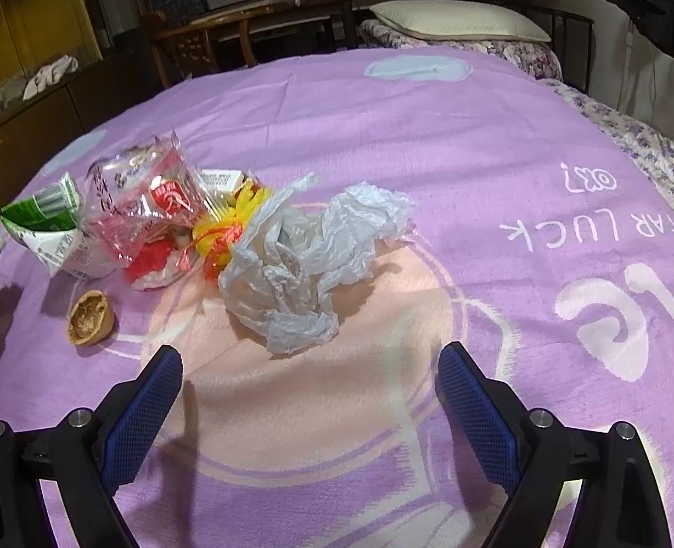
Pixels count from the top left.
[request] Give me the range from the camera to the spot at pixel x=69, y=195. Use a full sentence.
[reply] From the viewpoint of this photo, the spot at pixel x=69, y=195 is 16.0 centimeters away.
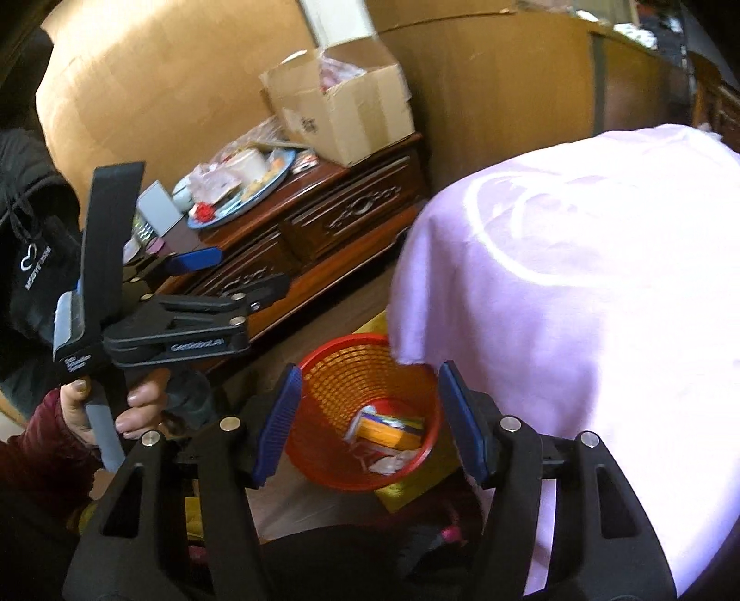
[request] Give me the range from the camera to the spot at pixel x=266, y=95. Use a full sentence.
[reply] From the viewpoint of this photo, the spot at pixel x=266, y=95 is 69.7 centimeters away.
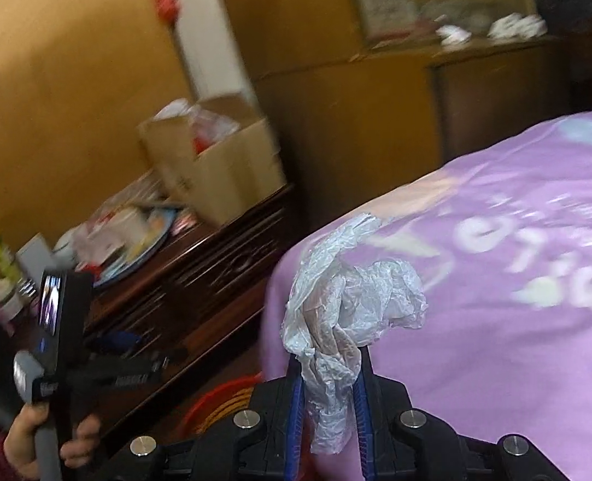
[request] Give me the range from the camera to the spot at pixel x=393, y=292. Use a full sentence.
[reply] From the viewpoint of this photo, the spot at pixel x=393, y=292 is 12.1 centimeters away.
